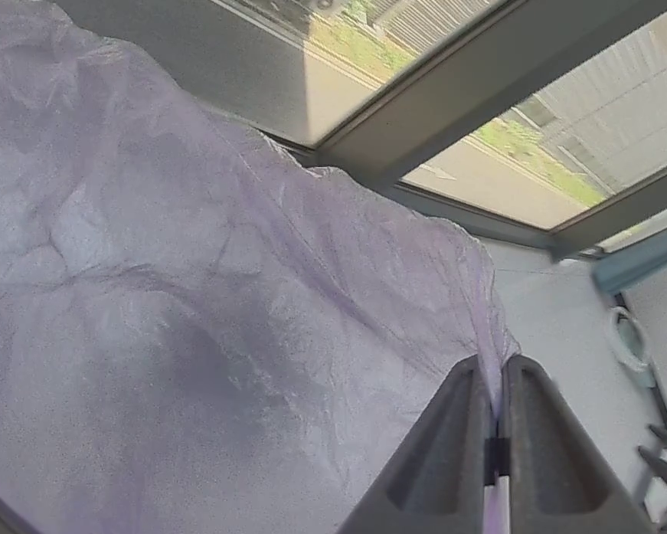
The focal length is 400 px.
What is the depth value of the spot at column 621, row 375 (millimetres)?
1862 millimetres
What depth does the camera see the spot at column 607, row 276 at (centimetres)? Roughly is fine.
212 centimetres
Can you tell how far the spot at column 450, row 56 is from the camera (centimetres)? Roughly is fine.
63 centimetres
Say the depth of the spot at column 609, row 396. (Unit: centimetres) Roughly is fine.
165 centimetres
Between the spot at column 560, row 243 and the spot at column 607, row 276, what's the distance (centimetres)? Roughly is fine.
68 centimetres
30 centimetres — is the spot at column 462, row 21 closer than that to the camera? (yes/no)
no
